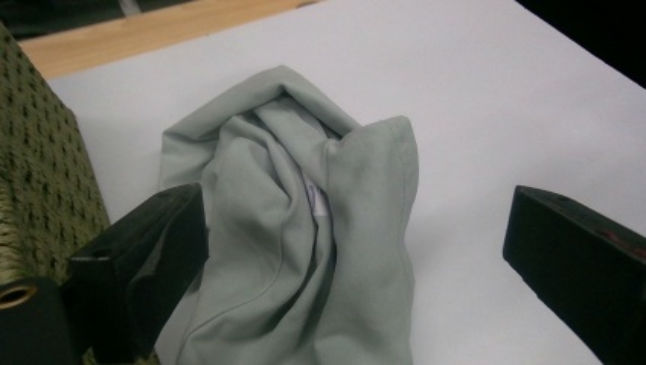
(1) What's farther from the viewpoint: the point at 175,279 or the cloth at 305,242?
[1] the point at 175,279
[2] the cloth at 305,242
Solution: 2
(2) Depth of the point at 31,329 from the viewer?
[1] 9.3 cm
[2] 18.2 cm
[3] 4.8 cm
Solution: 3
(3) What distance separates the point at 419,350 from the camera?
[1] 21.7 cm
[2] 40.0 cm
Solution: 1
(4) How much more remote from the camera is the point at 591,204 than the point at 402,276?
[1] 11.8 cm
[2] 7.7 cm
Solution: 1
